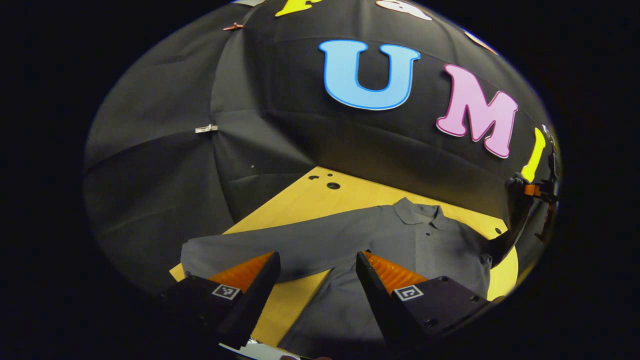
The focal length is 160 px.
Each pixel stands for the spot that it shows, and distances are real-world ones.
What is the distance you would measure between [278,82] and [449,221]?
893 mm

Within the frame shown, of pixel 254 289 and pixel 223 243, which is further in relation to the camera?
pixel 223 243

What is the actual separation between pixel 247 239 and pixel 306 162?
509mm

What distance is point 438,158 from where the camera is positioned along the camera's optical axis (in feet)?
1.545

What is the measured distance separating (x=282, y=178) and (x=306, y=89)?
1.554 ft

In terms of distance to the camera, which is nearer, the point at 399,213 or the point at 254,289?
the point at 254,289

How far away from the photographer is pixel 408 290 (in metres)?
0.067

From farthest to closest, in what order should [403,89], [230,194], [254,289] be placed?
[230,194], [403,89], [254,289]

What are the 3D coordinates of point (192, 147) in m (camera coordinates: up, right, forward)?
(0.177, -0.531, 0.501)

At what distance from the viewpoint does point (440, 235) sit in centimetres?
37.7

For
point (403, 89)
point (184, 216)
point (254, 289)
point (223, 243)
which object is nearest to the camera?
point (254, 289)

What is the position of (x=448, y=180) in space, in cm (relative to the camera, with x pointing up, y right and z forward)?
(1.8, 52.8, 50.0)

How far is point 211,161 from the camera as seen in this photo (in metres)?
0.593

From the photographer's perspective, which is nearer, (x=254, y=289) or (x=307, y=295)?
(x=254, y=289)

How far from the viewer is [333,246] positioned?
337 millimetres

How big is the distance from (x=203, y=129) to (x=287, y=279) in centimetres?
69.8

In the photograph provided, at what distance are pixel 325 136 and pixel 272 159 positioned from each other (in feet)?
0.912

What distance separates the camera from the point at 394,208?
49.5 cm

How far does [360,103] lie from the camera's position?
46.3 cm

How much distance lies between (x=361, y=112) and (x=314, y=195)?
36.9 centimetres

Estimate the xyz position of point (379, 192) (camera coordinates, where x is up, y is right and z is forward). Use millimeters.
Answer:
(-37, 240, 606)

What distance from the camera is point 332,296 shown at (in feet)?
0.705

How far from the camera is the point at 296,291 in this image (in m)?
0.225
